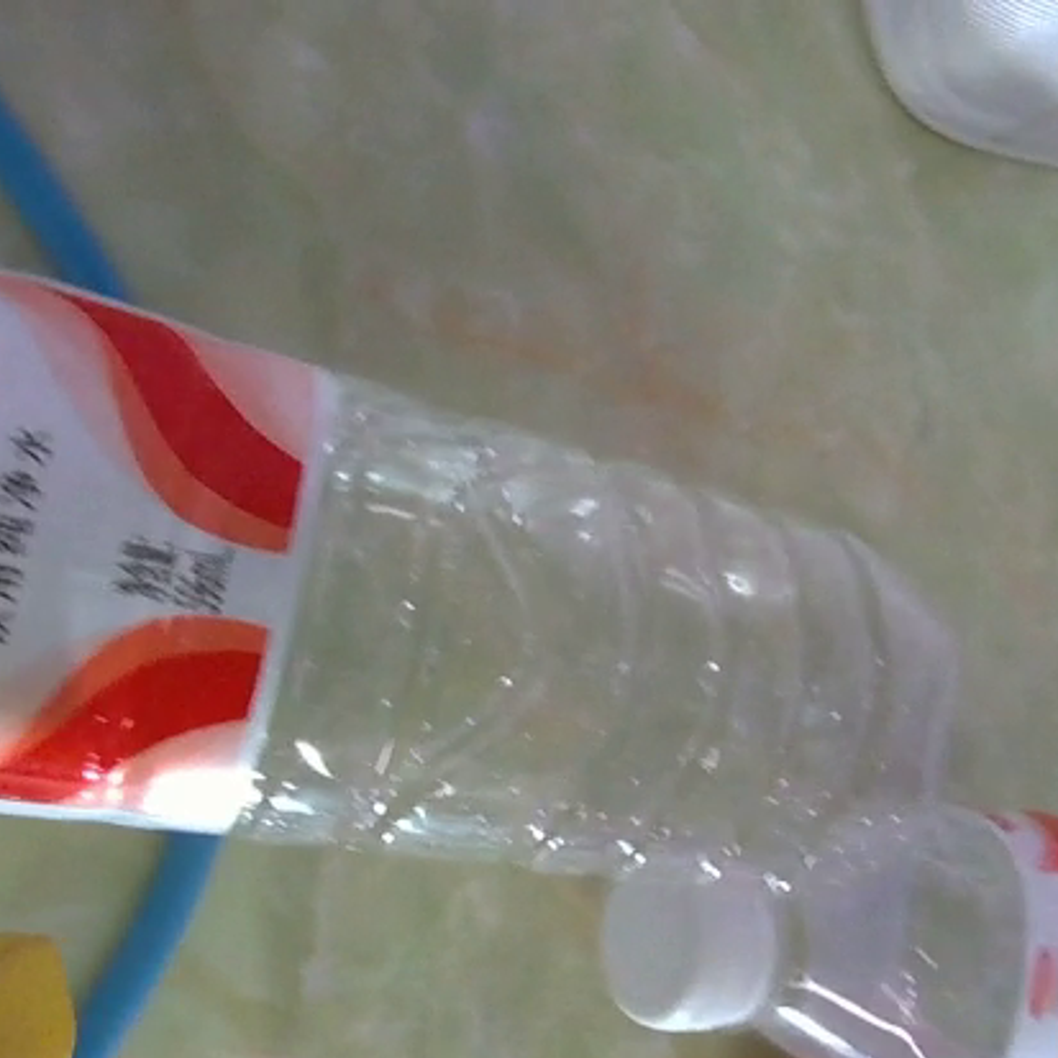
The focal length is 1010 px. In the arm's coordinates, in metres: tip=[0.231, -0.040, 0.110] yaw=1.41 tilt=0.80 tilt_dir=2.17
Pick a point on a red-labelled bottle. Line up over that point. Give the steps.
Red-labelled bottle: pixel (503, 669)
Going straight down, the gripper lands at: (411, 863)
Error right in the picture ≈ 0.008 m
Error up in the picture ≈ 0.024 m
Picture right, in the arm's axes = (cos(yaw), sin(yaw)) = (cos(1.41), sin(1.41)) = (0.160, 0.987)
Picture up, in the arm's axes = (-sin(yaw), cos(yaw)) = (-0.987, 0.160)
Move = error right × picture right + error up × picture up = 0.008 × (0.160, 0.987) + 0.024 × (-0.987, 0.160) = (-0.022, 0.012) m
Goal = tip + move = (0.231, -0.040) + (-0.022, 0.012) = (0.209, -0.028) m
Length of the move = √((-0.022)² + 0.012²) = 0.025 m
Lined up already (within 0.02 m)? 0.025 ≥ 0.02, so no
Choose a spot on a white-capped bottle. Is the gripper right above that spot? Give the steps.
White-capped bottle: pixel (890, 951)
Going straight down, the gripper lands at: (411, 863)
Error right in the picture ≈ 0.111 m
Error up in the picture ≈ -0.034 m
Picture right, in the arm's axes = (cos(yaw), sin(yaw)) = (cos(1.41), sin(1.41)) = (0.160, 0.987)
Picture up, in the arm's axes = (-sin(yaw), cos(yaw)) = (-0.987, 0.160)
Move = error right × picture right + error up × picture up = 0.111 × (0.160, 0.987) + (-0.034) × (-0.987, 0.160) = (0.051, 0.104) m
Goal = tip + move = (0.231, -0.040) + (0.051, 0.104) = (0.282, 0.064) m
Length of the move = √(0.051² + 0.104²) = 0.116 m
Lined up (within 0.02 m)? 0.116 ≥ 0.02, so no
